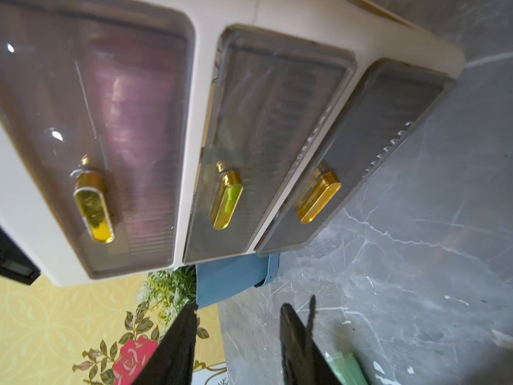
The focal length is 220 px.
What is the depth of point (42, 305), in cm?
59.6
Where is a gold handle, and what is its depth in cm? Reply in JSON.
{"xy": [328, 184], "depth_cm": 14.9}
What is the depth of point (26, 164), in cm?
9.9
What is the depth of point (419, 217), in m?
0.161
